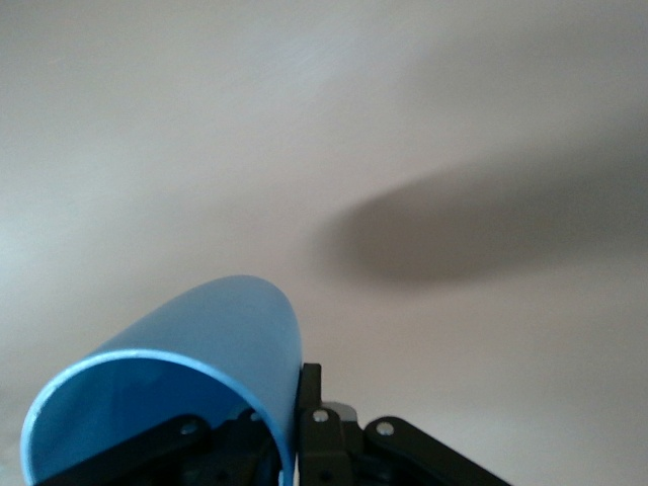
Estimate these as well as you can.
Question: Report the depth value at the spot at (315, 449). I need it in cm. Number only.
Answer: 9.8

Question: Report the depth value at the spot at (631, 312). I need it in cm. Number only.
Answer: 23.5

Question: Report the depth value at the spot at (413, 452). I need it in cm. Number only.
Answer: 10.0

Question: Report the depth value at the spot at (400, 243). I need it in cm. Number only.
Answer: 26.1

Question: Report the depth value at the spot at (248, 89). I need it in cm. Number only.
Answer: 24.5

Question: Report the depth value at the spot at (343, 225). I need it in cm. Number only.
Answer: 26.7

